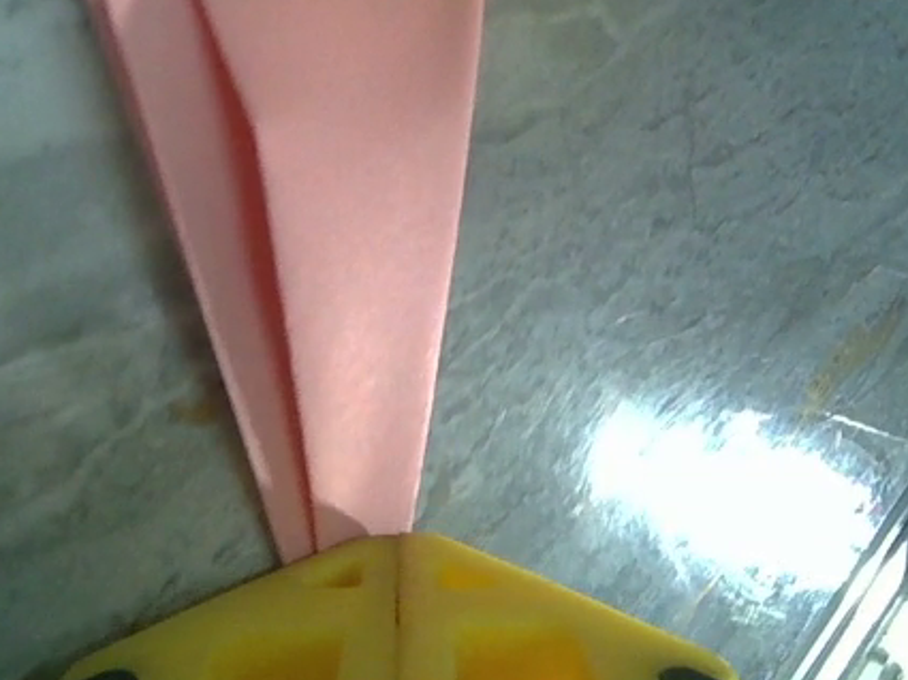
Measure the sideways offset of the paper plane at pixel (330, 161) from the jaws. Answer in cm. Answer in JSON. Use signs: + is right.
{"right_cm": -0.6}
